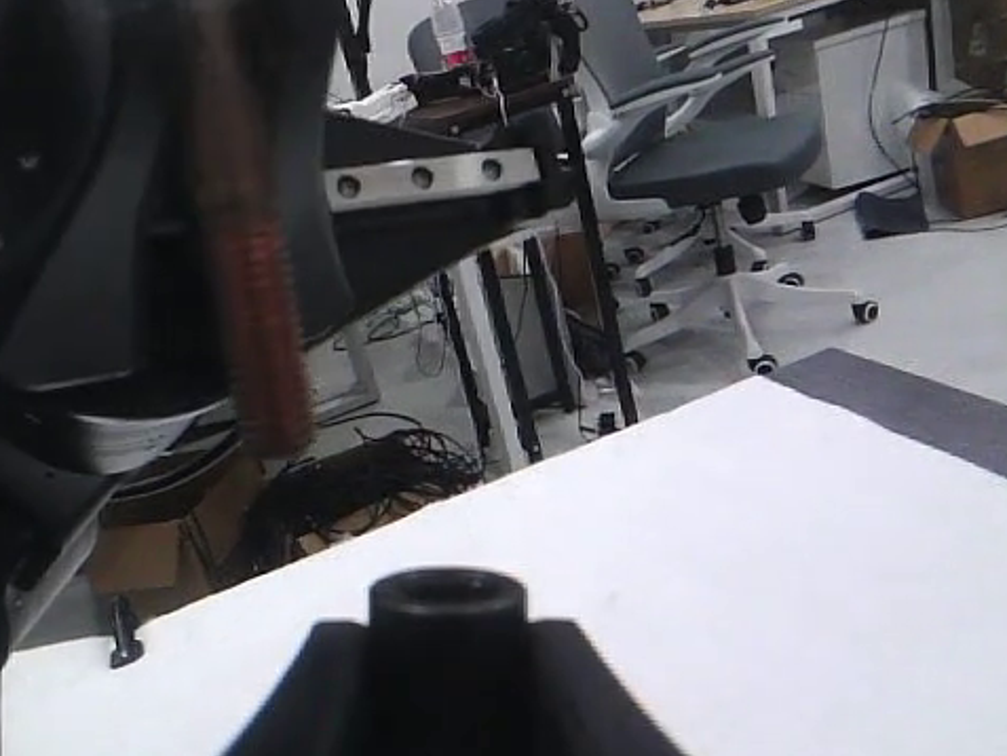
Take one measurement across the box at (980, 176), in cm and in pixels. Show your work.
True size ≈ 31.5 cm
Edge pixels: (974, 113), (985, 214)
Size in pixels = √((985 − 974)² + (214 − 113)²) = 102 px
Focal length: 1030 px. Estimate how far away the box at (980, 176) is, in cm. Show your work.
Depth = focal length × true size ÷ size in pixels = 1030 × 31.5 ÷ 102 = 318.1 cm
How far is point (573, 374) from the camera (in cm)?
272.4
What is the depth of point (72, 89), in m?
0.132
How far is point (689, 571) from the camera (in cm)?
61.4
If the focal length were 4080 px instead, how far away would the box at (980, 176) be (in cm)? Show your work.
Depth = focal length × true size ÷ size in pixels = 4080 × 31.5 ÷ 102 = 1260.0 cm
